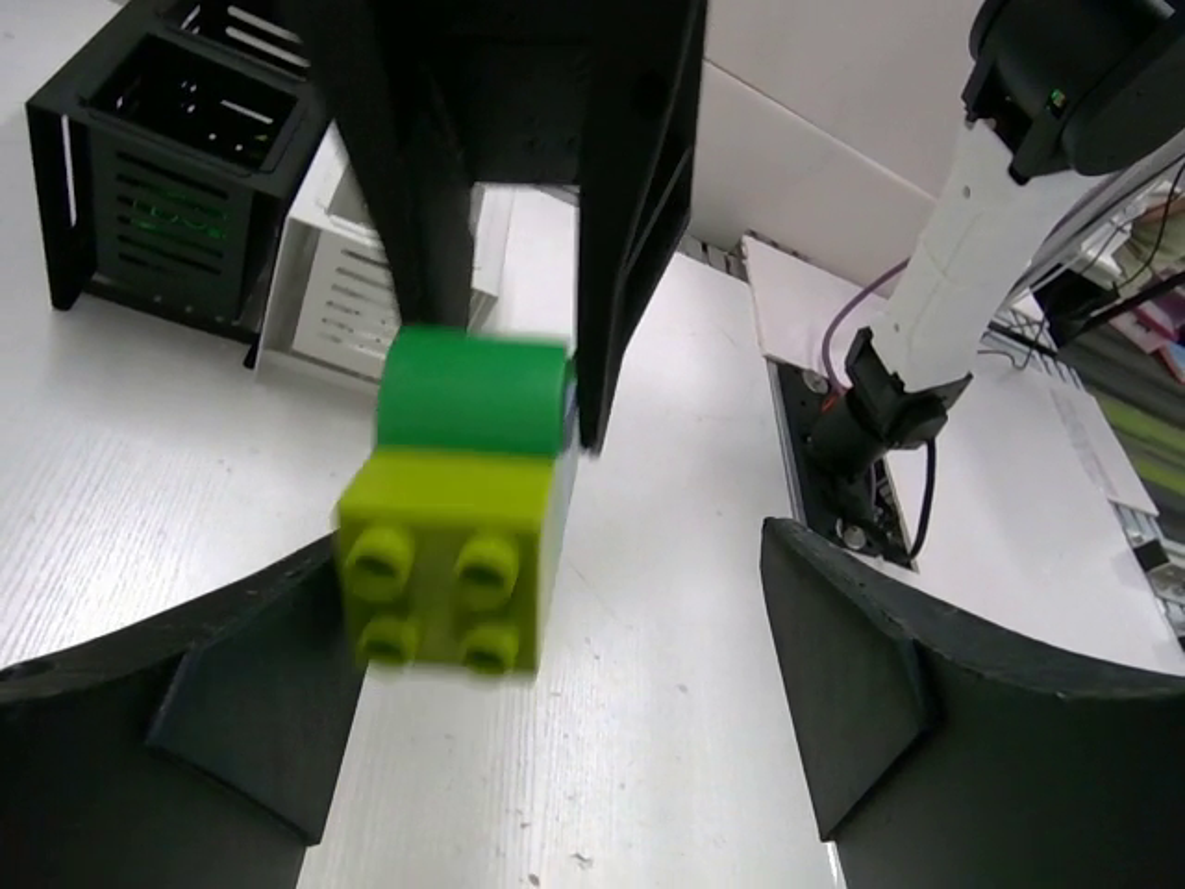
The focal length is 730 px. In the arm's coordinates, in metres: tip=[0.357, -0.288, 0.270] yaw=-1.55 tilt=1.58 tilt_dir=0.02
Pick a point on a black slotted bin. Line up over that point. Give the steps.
Black slotted bin: at (154, 143)
Where the gripper would land: (345, 813)
Gap right in the picture ~ -0.161 m
Gap up in the picture ~ 0.235 m
Picture right, in the arm's axes = (cos(yaw), sin(yaw)) = (cos(-1.55), sin(-1.55)) = (0.021, -1.000)
Picture up, in the arm's axes = (-sin(yaw), cos(yaw)) = (1.000, 0.021)
Move = gap right * picture right + gap up * picture up = -0.161 * (0.021, -1.000) + 0.235 * (1.000, 0.021) = (0.232, 0.166) m
Target = tip + move = (0.357, -0.288) + (0.232, 0.166) = (0.589, -0.122) m
Distance to move = sqrt(0.232**2 + 0.166**2) = 0.285 m
Lined up before moving (within 0.02 m)? 0.285 >= 0.02, so no
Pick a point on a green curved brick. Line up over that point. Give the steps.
Green curved brick: at (458, 389)
Where the gripper would land: (345, 813)
Gap right in the picture ~ -0.033 m (measured parallel to the ground, though from here the point appears right of the landing spot)
Gap up in the picture ~ 0.004 m
Picture right, in the arm's axes = (cos(yaw), sin(yaw)) = (cos(-1.55), sin(-1.55)) = (0.021, -1.000)
Picture up, in the arm's axes = (-sin(yaw), cos(yaw)) = (1.000, 0.021)
Move = gap right * picture right + gap up * picture up = -0.033 * (0.021, -1.000) + 0.004 * (1.000, 0.021) = (0.003, 0.033) m
Target = tip + move = (0.357, -0.288) + (0.003, 0.033) = (0.360, -0.255) m
Distance to move = sqrt(0.003**2 + 0.033**2) = 0.033 m
Lined up before moving (within 0.02 m)? 0.033 >= 0.02, so no
